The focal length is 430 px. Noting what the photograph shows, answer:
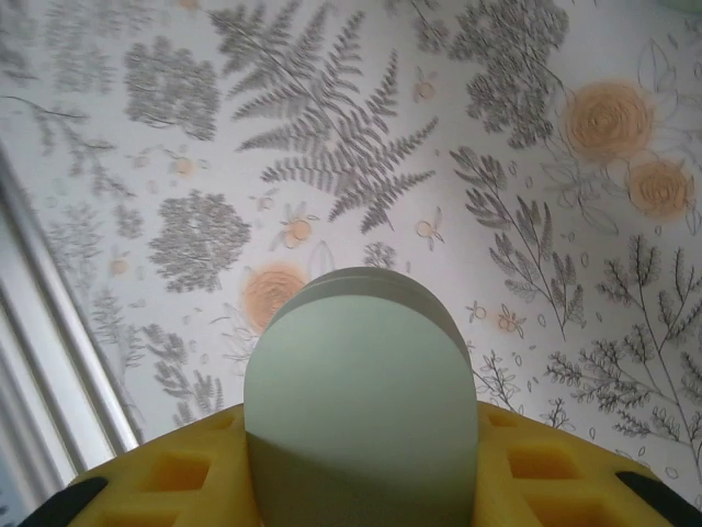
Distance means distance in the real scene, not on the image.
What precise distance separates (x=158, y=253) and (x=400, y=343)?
0.223 metres

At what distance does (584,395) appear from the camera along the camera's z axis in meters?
0.213

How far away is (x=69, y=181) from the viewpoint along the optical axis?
0.859 feet

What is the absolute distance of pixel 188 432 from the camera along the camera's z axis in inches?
3.00

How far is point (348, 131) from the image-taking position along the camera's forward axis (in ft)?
0.766

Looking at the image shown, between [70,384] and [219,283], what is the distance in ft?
0.381

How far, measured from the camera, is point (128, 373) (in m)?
0.255

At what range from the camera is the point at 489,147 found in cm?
22.1

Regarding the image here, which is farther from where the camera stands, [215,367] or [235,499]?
[215,367]

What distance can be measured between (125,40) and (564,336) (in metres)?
0.301

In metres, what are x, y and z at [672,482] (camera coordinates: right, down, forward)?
(0.156, 0.107, 0.207)

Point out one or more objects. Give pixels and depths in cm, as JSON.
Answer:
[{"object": "metal rail", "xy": [49, 362], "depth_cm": 26.2}, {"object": "case", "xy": [360, 412], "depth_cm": 6.8}]

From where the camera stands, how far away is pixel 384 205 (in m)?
0.230

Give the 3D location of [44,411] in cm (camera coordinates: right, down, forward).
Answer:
(-19.3, 9.2, 26.4)

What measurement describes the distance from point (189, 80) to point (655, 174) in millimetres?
256

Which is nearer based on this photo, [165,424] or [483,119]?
[483,119]

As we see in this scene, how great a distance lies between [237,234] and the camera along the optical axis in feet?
0.800

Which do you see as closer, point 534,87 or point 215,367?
point 534,87
